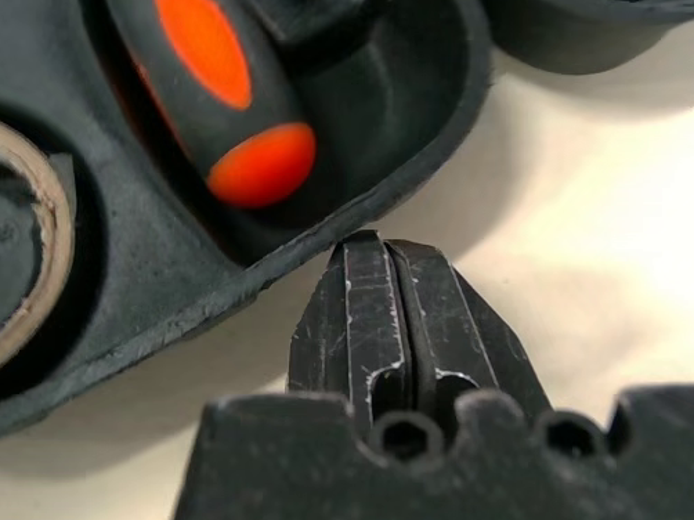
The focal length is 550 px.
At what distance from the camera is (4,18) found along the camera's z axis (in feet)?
0.37

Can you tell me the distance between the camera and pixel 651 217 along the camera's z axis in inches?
4.97

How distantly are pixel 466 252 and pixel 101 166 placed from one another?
7.8 centimetres

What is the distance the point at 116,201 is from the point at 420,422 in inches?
2.88

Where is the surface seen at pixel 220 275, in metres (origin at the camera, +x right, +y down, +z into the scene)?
(-0.023, 0.003, 0.099)

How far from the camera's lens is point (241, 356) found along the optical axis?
0.381 ft

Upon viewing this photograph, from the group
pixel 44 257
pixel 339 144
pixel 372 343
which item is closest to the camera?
pixel 372 343

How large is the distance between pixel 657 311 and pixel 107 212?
11.9 cm

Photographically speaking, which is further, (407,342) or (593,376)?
(593,376)

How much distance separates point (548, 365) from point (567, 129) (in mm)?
56

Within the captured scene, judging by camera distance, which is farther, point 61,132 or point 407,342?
point 61,132

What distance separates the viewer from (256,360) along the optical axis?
4.54 inches

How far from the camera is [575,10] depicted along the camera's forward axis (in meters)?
0.11

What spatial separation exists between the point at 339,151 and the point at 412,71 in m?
0.02

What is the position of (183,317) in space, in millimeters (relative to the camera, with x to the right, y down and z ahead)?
(-28, 10, 93)

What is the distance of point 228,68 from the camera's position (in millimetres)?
107

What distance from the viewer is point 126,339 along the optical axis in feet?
0.32

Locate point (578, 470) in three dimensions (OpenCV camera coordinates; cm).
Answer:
(2.3, 2.1, 5.5)

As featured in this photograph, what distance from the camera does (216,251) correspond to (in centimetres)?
10.1

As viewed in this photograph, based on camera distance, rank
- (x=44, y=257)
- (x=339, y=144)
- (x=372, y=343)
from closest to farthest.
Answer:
1. (x=372, y=343)
2. (x=44, y=257)
3. (x=339, y=144)

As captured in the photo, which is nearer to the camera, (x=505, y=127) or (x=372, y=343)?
(x=372, y=343)

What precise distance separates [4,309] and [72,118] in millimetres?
39

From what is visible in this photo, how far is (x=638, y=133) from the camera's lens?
0.13m
